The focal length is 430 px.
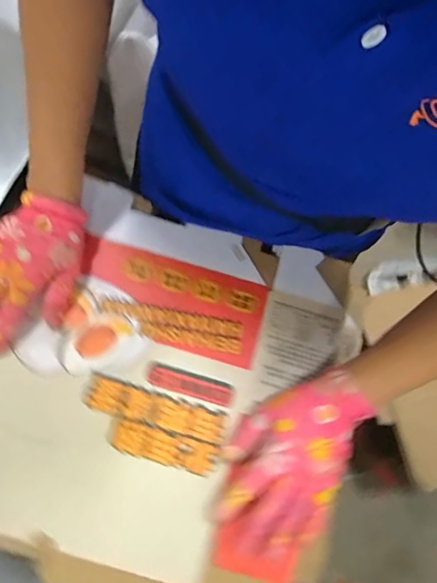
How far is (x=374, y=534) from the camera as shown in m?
1.27

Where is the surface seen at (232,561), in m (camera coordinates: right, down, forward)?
(0.012, 0.239, 0.361)

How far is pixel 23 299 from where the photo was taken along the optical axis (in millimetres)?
391

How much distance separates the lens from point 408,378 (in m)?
0.37

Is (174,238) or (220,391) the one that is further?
(174,238)

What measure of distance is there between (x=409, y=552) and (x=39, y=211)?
1.34 meters

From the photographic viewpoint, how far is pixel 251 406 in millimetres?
413

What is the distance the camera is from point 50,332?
0.41 meters

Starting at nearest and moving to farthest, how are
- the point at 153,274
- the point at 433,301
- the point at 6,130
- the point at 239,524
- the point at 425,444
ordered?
1. the point at 239,524
2. the point at 433,301
3. the point at 153,274
4. the point at 6,130
5. the point at 425,444

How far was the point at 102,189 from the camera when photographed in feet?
1.64

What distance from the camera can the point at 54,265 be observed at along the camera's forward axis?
40.4cm

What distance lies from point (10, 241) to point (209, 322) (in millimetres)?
208

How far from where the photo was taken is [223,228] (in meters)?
0.46

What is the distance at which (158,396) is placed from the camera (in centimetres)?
40.7

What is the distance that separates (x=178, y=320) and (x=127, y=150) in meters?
0.78

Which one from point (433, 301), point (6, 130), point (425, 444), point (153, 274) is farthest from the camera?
point (425, 444)

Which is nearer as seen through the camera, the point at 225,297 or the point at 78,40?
the point at 78,40

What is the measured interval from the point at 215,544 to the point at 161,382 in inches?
6.03

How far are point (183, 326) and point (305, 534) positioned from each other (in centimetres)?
22.5

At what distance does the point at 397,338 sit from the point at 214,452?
0.653 feet

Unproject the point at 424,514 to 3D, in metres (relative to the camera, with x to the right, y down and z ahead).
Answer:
(0.606, 0.665, 1.262)

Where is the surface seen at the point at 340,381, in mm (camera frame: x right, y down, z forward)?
(108, 81, 384)
